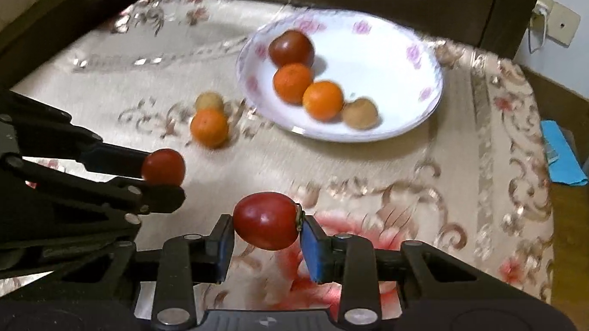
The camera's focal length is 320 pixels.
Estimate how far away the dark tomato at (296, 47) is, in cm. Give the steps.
Real span ~ 4.0 cm
Edges: (269, 48), (313, 47)
Span in pixels = sqrt((313 - 269)**2 + (48 - 47)**2) = 44 px
Distance from the camera = focal length * real span / span in pixels = 320 * 4.0 / 44 = 29.1 cm
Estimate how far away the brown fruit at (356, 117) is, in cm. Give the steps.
Real span ~ 2.7 cm
Edges: (345, 123), (376, 107)
Span in pixels = sqrt((376 - 345)**2 + (123 - 107)**2) = 35 px
Distance from the camera = focal length * real span / span in pixels = 320 * 2.7 / 35 = 24.7 cm
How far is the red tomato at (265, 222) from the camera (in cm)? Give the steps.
Real span ~ 2.5 cm
Edges: (265, 192), (265, 249)
Span in pixels = 249 - 192 = 57 px
Distance from the camera = focal length * real span / span in pixels = 320 * 2.5 / 57 = 14.0 cm
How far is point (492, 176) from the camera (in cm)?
21.0
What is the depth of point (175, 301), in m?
0.06
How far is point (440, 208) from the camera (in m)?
0.20
